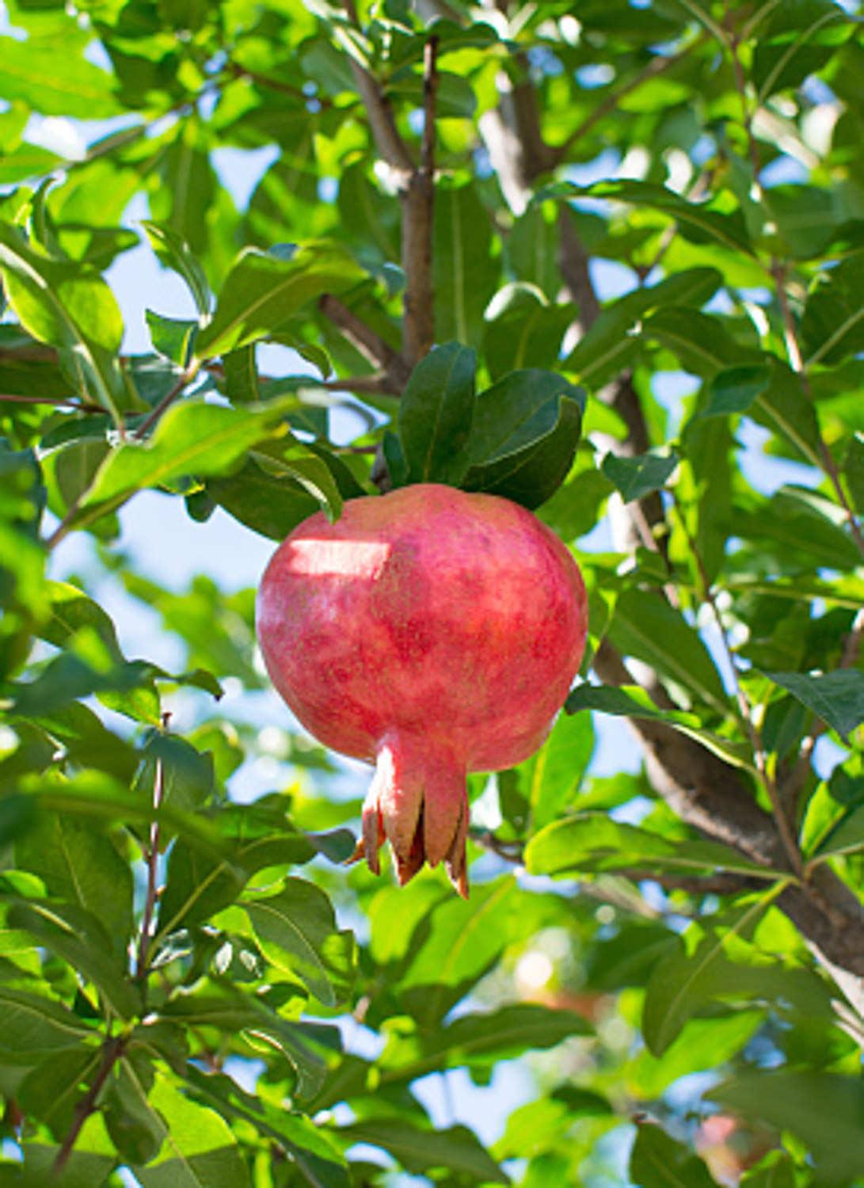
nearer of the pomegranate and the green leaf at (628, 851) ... the pomegranate
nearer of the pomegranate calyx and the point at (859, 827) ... the pomegranate calyx
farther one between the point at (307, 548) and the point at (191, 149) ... the point at (191, 149)
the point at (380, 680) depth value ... 53.6 cm
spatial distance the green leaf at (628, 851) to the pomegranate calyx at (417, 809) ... 14.3 cm
